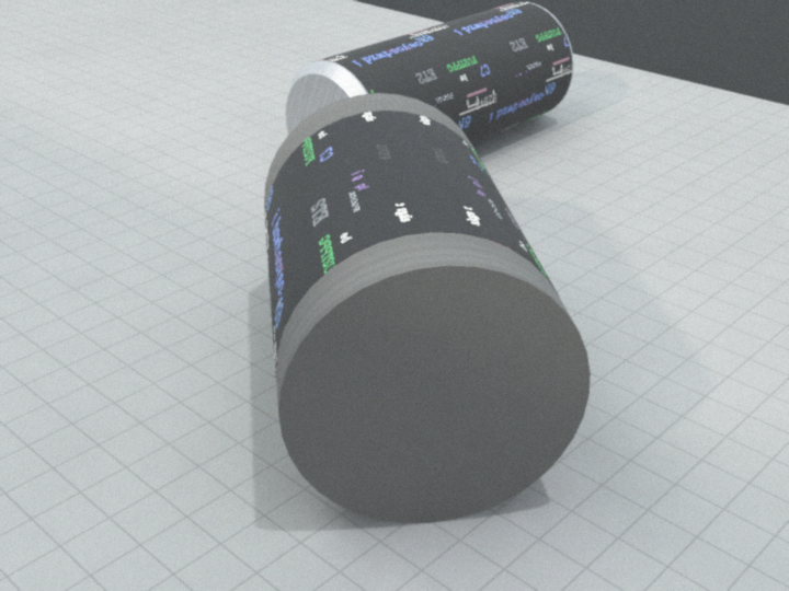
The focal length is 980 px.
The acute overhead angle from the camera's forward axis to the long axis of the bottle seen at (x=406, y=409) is 8°.
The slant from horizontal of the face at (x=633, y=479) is 0°.
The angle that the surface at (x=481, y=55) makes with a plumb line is 44°.
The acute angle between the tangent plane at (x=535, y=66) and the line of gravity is 19°.
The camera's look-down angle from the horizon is 30°.
